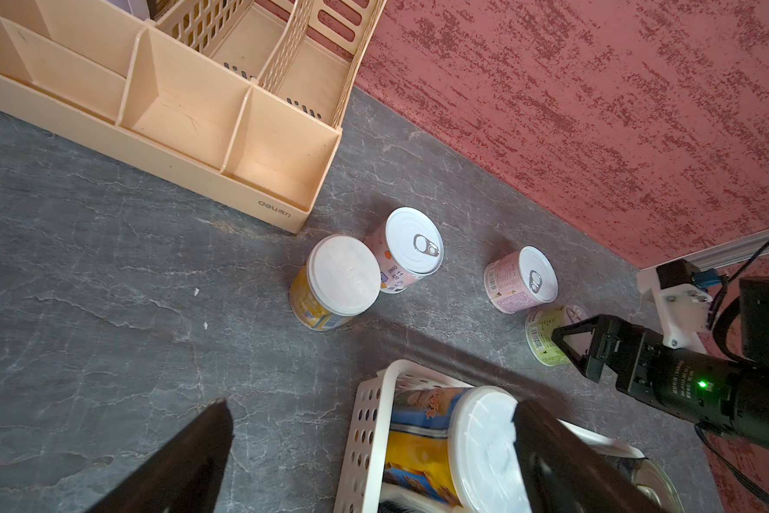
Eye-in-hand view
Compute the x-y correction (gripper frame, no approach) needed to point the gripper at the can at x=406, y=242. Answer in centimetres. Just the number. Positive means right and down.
(3.6, 4.8)

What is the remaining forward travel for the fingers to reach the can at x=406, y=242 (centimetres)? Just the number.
21.9

